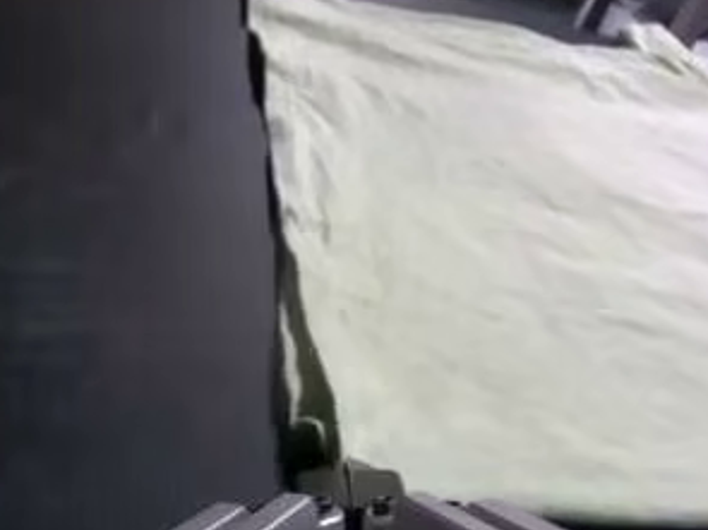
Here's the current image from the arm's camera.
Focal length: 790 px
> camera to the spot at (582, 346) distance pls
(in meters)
That's 0.327 meters.
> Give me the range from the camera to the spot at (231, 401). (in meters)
About 0.245 meters from the camera.
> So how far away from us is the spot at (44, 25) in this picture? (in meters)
The spot at (44, 25) sits about 0.414 meters away.
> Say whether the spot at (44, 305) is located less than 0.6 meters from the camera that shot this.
Yes
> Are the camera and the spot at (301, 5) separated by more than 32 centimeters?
Yes
